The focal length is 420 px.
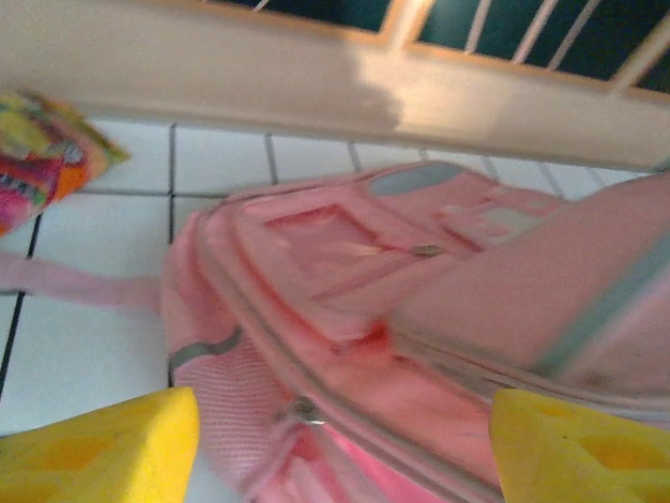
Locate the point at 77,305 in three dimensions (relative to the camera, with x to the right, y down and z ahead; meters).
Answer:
(-0.186, 0.039, 0.303)

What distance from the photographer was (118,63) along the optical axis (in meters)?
0.413

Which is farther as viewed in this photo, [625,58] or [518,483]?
[625,58]

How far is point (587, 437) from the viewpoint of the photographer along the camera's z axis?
71mm

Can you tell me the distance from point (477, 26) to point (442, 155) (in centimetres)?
15.1

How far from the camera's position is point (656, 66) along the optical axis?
572 millimetres

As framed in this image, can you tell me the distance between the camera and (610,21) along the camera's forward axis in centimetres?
50.1

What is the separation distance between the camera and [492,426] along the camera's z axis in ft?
0.311

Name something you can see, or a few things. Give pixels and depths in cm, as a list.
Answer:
- loose strap (71, 284): 31.1 cm

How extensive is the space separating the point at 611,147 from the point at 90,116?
2.440ft

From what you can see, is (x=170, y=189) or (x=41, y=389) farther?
(x=170, y=189)

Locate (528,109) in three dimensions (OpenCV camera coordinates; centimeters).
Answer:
(26.6, -19.5, 58.0)

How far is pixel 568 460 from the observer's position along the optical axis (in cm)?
6.6

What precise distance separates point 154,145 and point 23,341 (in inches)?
8.58

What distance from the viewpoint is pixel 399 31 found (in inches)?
17.88

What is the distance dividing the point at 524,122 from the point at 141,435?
0.644 m

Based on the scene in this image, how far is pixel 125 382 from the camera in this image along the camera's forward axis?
28.3 centimetres

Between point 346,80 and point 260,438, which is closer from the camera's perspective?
point 260,438
